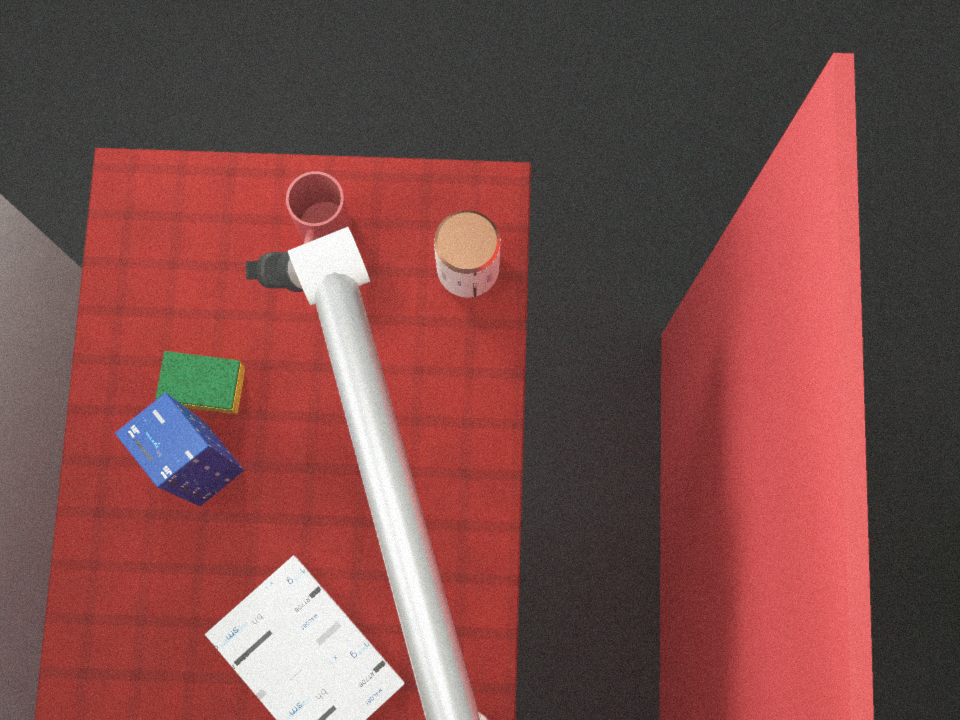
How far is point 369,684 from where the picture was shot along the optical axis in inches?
54.67

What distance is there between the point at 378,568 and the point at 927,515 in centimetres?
132.7

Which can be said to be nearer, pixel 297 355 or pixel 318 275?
pixel 318 275

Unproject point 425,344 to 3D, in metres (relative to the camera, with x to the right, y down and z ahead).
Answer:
(-0.064, -0.018, 1.488)

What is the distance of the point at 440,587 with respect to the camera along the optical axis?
1.07m

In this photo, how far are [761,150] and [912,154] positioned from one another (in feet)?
0.99

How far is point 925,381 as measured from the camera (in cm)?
240.8

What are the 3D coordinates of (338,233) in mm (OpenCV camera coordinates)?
(-132, -118, 1176)

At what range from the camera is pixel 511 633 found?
1417 millimetres

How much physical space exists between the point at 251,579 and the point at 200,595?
6.0cm

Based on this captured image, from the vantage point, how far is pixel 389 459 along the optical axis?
43.27 inches

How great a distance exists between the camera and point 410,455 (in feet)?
4.79

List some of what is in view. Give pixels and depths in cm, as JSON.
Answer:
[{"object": "sponge", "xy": [202, 381], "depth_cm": 143.9}, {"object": "box", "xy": [179, 451], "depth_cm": 126.2}]

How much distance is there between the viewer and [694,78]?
2539 mm

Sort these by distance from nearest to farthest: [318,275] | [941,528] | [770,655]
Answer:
[318,275], [770,655], [941,528]

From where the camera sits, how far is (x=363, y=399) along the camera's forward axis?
1.12 m

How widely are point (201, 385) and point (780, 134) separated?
149.4cm

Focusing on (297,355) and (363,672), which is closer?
(363,672)
